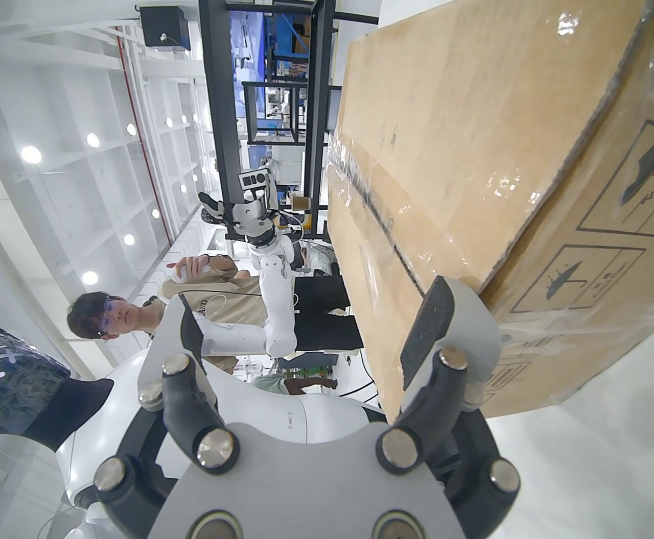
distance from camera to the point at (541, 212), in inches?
2.8 in
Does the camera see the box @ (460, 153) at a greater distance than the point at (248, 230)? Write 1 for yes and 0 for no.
0
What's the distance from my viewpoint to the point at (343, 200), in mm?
278 mm
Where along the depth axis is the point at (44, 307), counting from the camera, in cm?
260.1 cm
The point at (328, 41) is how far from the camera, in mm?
682 mm
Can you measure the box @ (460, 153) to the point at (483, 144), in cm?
1.2 cm
